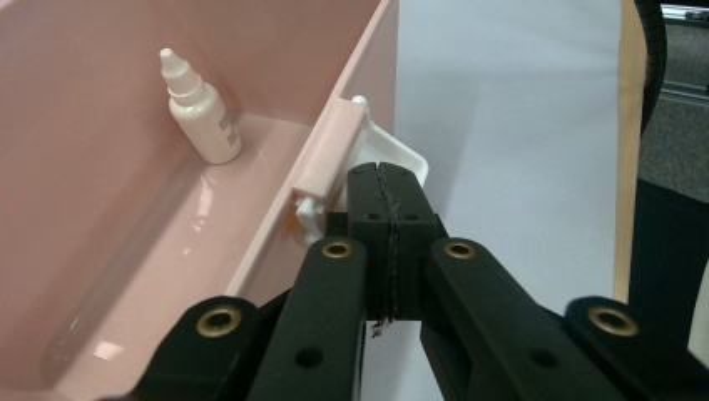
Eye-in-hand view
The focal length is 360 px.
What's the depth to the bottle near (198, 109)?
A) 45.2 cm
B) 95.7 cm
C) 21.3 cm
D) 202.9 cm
C) 21.3 cm
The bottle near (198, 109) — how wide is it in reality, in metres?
0.028 m
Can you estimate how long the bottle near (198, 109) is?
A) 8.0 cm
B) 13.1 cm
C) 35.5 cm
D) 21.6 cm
A) 8.0 cm
